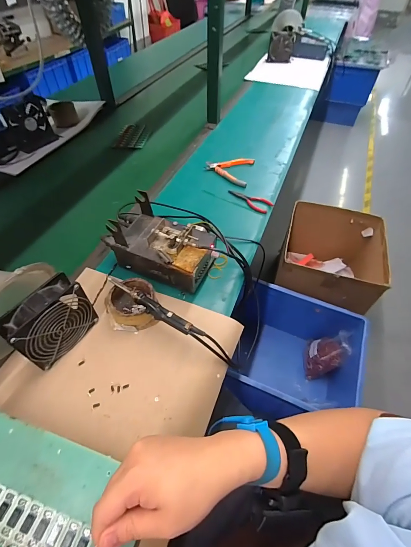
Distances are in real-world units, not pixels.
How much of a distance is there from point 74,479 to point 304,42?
206.2 cm

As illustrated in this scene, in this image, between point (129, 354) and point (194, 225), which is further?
point (194, 225)

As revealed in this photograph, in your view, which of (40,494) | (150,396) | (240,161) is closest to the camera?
(40,494)

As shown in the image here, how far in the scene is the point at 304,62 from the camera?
1509mm

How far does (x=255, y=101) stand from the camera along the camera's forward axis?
3.866ft

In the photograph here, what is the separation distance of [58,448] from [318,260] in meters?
1.462

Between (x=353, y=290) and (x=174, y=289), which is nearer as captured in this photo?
(x=174, y=289)

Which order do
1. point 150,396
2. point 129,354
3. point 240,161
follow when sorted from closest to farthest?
point 150,396
point 129,354
point 240,161

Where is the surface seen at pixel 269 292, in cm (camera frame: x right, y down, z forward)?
(27.2, 8.1, 117.9)

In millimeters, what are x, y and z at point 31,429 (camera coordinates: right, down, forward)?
(-230, 207, 365)

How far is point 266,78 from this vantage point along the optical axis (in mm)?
1356

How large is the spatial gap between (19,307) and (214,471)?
1.099 ft

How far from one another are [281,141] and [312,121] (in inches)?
66.34

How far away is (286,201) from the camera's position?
2.291 metres

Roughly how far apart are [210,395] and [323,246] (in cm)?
126.8

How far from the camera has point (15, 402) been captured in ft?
1.393

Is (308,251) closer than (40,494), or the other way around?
(40,494)

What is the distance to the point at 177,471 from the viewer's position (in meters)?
0.258

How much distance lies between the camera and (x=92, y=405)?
422mm

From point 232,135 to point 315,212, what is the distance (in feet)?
2.202

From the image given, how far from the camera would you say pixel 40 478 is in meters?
0.339

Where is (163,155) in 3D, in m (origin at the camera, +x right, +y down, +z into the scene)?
(-0.136, -0.385, 0.903)

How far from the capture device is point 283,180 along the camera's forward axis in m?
0.807
